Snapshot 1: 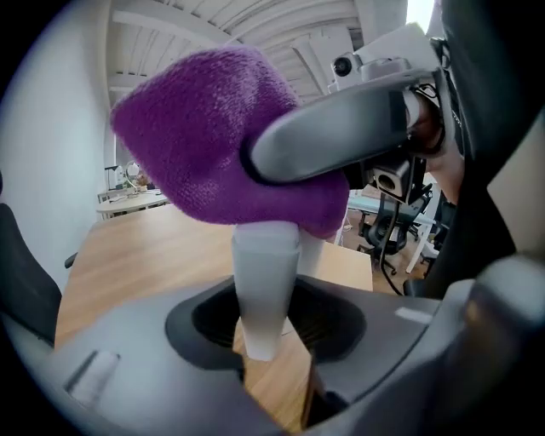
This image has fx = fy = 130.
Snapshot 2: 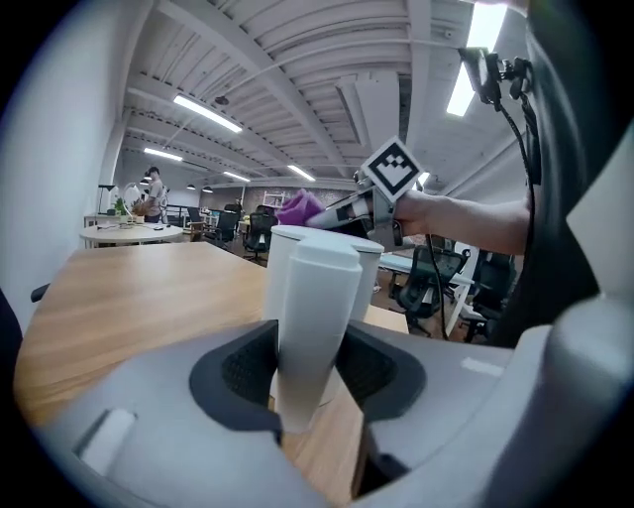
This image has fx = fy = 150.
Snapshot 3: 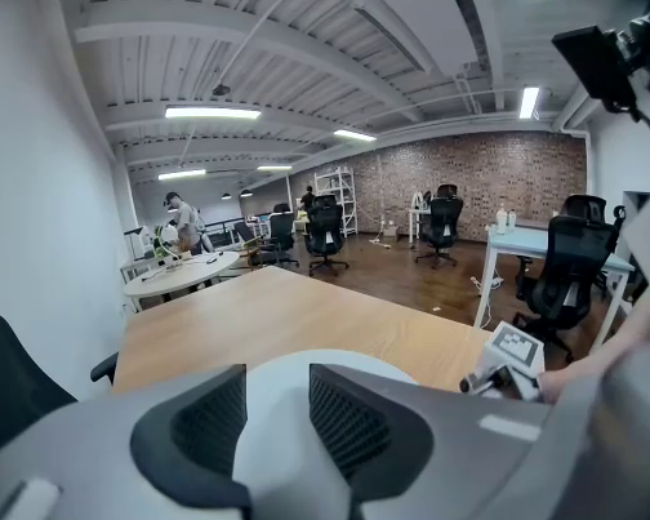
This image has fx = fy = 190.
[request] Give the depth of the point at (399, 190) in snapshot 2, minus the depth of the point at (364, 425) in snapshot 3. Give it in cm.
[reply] 10.7 cm.
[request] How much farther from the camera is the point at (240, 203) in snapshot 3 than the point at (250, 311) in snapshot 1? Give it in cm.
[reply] 490.5 cm.
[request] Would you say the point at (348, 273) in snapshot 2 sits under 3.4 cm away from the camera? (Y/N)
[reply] N.
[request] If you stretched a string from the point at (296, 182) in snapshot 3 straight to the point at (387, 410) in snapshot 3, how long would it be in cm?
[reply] 593.0 cm.
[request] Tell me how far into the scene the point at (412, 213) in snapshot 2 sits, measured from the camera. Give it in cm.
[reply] 19.0 cm.
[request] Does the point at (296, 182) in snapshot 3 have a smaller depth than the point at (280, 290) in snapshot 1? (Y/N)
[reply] N.
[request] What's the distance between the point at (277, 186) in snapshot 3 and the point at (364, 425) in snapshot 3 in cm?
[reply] 585.8 cm.
